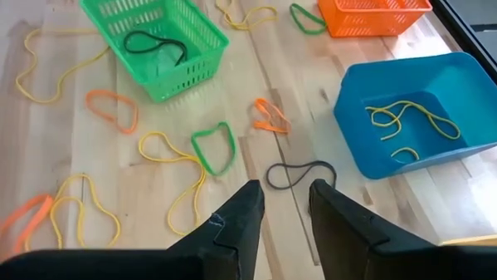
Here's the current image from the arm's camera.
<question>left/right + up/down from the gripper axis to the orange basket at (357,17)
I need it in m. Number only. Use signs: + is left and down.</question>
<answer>-0.121, -0.093</answer>
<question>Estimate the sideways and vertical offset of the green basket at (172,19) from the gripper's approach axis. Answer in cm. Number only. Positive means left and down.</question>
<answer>+14.3, -9.1</answer>
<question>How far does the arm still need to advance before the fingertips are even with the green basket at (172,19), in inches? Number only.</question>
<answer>12.9</answer>
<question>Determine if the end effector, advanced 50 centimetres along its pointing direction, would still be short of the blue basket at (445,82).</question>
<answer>Nope</answer>
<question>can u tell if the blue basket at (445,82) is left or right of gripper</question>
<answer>right</answer>
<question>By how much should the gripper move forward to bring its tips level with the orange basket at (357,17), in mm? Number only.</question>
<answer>326</answer>
